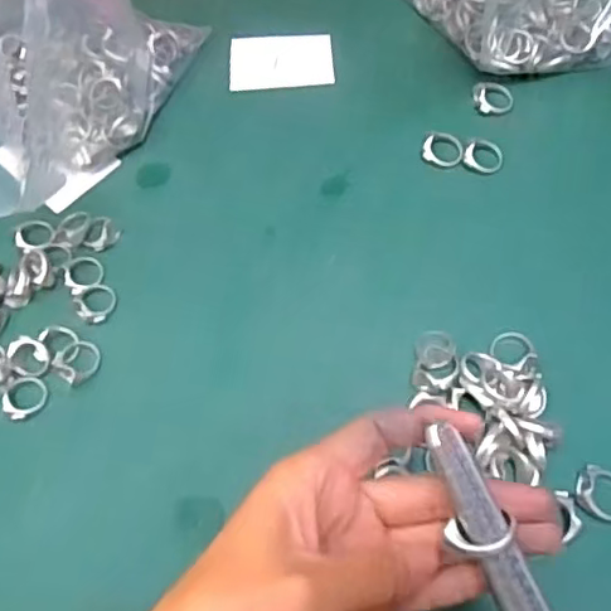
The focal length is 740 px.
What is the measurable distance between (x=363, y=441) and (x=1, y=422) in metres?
0.221

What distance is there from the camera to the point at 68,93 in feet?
1.581

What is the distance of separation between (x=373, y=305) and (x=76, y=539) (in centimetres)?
19.5

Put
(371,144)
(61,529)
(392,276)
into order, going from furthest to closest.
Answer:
1. (371,144)
2. (392,276)
3. (61,529)

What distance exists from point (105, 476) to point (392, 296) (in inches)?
7.18

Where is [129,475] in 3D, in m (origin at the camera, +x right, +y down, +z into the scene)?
(-0.090, 0.085, 0.400)

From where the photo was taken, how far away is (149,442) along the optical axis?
0.406 metres

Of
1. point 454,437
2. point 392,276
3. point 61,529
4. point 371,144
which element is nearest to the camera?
point 454,437

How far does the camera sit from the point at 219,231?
46.8 centimetres

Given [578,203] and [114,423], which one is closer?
[114,423]

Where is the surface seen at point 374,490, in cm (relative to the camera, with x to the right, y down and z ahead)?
(2.6, 6.6, 27.8)

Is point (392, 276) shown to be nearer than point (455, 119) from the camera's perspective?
Yes

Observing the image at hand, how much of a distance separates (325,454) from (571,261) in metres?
0.244

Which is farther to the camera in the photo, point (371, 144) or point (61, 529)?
point (371, 144)

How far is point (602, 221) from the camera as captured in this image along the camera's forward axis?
0.456 m

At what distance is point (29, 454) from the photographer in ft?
1.326

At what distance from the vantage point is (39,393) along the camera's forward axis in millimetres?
419

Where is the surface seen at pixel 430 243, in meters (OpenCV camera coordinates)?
(0.077, -0.038, 0.450)

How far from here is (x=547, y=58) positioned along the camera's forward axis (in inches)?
19.46

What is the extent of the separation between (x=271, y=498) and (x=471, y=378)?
0.543ft

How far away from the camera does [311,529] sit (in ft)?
0.848

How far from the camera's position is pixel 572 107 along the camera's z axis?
49.8 cm

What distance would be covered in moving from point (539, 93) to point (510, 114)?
3.2 centimetres
